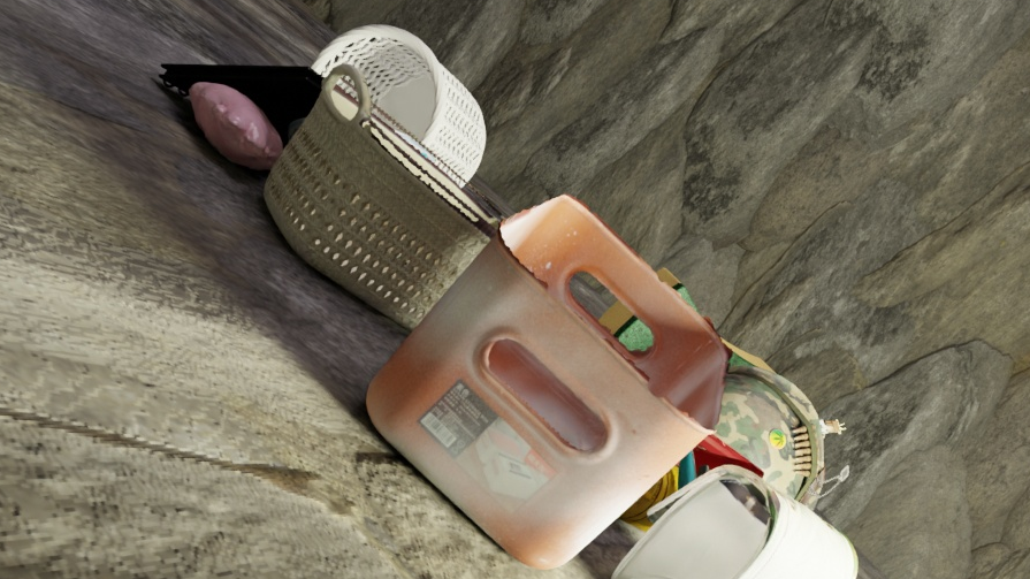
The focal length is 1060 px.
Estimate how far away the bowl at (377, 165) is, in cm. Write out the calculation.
Opposite edges: (271, 173), (453, 189)
Actual size ≈ 18.0 cm
Size in pixels = √((453 - 271)² + (189 - 173)²) = 183 px
Distance = focal length × actual size / size in pixels = 1060 × 18.0 / 183 = 104.3 cm
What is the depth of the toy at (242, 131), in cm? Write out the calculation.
Opposite edges: (191, 86), (272, 167)
Actual size ≈ 9.9 cm
Size in pixels = √((272 - 191)² + (167 - 86)²) = 115 px
Distance = focal length × actual size / size in pixels = 1060 × 9.9 / 115 = 91.3 cm
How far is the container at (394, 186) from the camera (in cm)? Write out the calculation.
Opposite edges: (293, 133), (459, 275)
Actual size ≈ 19.2 cm
Size in pixels = √((459 - 293)² + (275 - 133)²) = 218 px
Distance = focal length × actual size / size in pixels = 1060 × 19.2 / 218 = 93.4 cm
